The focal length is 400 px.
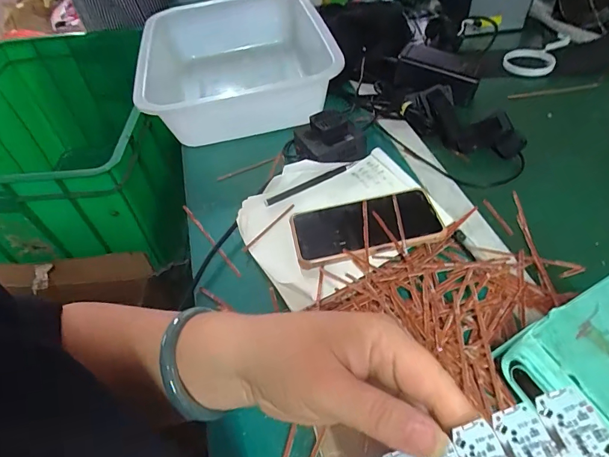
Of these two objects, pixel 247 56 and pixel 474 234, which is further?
pixel 247 56

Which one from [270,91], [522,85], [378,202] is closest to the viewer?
[378,202]

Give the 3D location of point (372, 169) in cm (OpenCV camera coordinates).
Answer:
(8.8, -7.7, 52.3)

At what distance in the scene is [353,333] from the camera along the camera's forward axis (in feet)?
0.660

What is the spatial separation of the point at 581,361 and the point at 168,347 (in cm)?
30.2

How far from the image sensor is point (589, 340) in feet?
0.977

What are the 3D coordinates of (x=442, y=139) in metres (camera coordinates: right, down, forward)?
(0.201, -0.130, 0.587)

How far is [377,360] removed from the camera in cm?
19.8

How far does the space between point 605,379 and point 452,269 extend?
0.151 m

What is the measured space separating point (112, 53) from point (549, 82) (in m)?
1.051

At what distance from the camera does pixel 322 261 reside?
431 millimetres

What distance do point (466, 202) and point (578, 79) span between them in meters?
0.361

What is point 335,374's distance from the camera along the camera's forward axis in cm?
18.7

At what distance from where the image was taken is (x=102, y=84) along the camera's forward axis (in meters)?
1.180

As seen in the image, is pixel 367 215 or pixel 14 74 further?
pixel 14 74

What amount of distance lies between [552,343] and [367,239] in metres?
0.190

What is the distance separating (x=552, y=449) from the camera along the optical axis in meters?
0.147

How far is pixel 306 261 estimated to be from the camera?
430 millimetres

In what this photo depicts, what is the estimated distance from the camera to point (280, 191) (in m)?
0.503

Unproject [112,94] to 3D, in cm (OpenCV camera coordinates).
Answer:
(-57.5, -40.2, 120.2)

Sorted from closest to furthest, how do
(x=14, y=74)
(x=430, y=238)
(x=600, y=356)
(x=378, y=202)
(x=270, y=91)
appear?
1. (x=600, y=356)
2. (x=430, y=238)
3. (x=378, y=202)
4. (x=270, y=91)
5. (x=14, y=74)

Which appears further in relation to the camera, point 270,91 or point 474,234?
point 270,91

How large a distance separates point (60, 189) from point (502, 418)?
72.4cm
